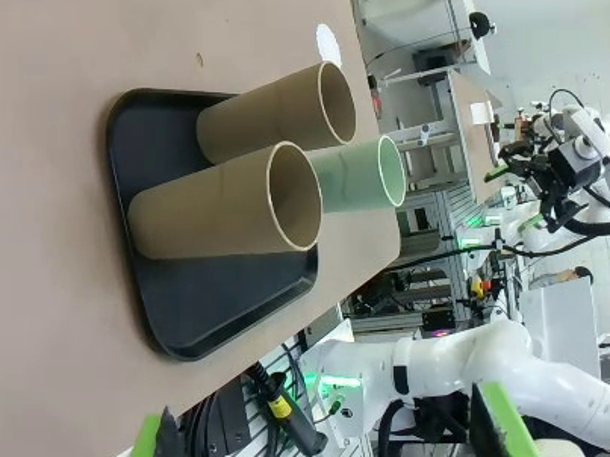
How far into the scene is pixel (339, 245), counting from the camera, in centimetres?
84.1 centimetres.
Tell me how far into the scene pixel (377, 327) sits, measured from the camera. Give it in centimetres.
279.3 centimetres.
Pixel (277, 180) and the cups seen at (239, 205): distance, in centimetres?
6.8 centimetres.
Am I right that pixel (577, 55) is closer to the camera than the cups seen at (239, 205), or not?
No.
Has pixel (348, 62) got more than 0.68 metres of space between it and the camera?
Yes.
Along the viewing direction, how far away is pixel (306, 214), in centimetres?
45.8 centimetres.
